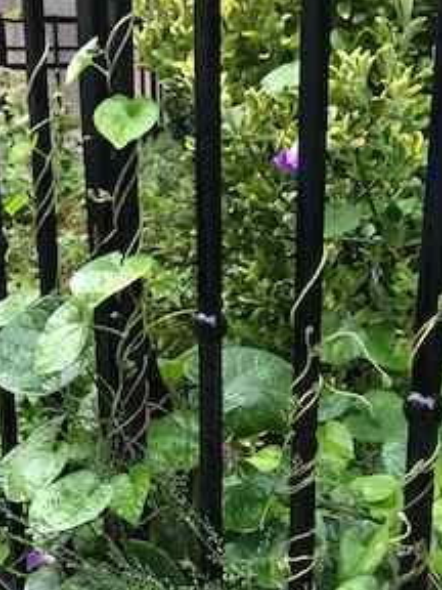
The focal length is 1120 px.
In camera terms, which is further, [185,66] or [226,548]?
[185,66]

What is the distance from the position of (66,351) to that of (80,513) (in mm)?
198

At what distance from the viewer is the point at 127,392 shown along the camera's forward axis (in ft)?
4.77

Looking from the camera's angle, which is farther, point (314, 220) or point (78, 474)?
point (78, 474)

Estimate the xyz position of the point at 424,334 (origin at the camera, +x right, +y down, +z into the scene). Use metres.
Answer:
(0.18, 0.04, 0.99)

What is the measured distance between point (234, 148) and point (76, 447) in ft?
2.95

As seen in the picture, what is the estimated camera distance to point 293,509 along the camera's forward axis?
120cm

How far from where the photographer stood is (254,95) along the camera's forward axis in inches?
79.3

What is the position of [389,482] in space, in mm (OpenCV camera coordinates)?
(176, 195, 1151)

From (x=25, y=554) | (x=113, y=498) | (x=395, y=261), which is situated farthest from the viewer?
(x=395, y=261)

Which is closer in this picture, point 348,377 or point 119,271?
point 119,271

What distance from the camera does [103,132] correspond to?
1261 mm

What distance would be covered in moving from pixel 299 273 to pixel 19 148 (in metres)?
0.53

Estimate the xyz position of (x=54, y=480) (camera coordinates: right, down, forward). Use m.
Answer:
(-0.21, 0.23, 1.41)

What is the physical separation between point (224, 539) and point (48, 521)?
0.71 feet

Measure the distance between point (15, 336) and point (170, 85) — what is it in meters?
1.14

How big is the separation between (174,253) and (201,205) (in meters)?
1.23

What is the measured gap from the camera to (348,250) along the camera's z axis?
6.75 ft

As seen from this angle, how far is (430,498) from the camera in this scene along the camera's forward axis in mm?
1041

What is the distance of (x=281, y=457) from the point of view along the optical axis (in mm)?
1371

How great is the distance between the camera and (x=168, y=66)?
2.39 metres

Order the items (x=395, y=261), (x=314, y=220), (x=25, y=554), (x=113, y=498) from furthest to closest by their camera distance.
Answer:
(x=395, y=261)
(x=25, y=554)
(x=113, y=498)
(x=314, y=220)

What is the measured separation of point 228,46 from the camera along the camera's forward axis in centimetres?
229
